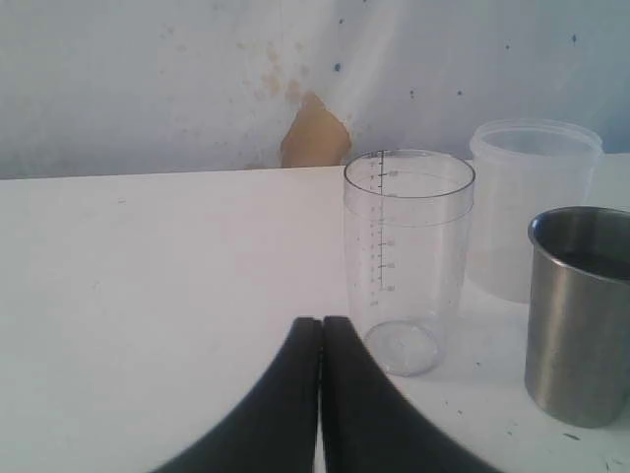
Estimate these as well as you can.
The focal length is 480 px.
Vertical direction in the photo, the cloudy translucent container near x=532, y=202 to the tumbler near x=581, y=313: down.
the way the tumbler near x=581, y=313 has to move sideways to be horizontally centred in the shot: left.
